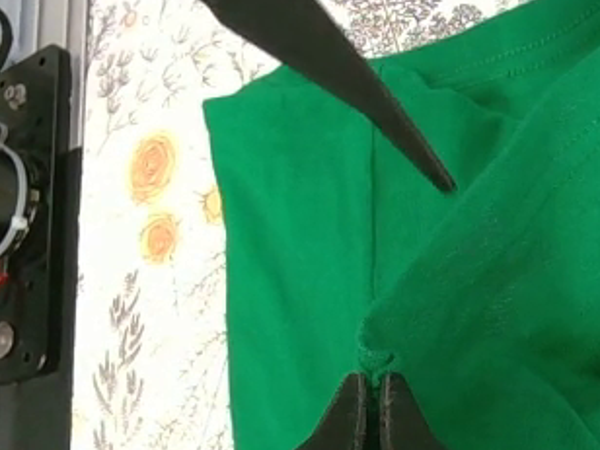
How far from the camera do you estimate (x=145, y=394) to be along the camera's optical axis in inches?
14.41

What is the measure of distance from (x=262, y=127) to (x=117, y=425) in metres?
0.159

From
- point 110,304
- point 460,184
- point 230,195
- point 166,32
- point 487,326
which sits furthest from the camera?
point 166,32

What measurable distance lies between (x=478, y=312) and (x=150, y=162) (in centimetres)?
26.1

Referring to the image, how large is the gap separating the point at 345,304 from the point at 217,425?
0.282 feet

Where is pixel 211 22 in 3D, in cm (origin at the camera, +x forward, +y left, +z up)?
(40.6, 4.4, 10.2)

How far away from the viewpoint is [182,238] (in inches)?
14.87

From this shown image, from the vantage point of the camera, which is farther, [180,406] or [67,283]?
[67,283]

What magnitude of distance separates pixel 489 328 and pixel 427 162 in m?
0.044

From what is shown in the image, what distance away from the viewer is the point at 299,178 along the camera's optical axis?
0.330m

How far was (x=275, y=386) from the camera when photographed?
12.23 inches

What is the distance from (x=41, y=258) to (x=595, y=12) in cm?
30.9

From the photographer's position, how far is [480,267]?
0.587ft

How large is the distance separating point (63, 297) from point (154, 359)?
3.38 inches

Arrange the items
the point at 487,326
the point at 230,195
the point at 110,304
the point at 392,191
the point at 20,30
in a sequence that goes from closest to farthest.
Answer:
the point at 487,326
the point at 392,191
the point at 230,195
the point at 110,304
the point at 20,30

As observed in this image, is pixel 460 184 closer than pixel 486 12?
Yes

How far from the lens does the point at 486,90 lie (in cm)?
28.6

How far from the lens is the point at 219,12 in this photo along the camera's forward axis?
0.147 m

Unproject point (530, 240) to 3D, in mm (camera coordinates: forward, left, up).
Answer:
(192, -59, -4)

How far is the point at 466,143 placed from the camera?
0.880 ft

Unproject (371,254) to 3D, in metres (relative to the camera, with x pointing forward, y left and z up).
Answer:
(0.296, -0.028, -0.011)

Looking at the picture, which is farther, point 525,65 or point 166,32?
point 166,32

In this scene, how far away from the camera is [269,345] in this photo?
0.317m
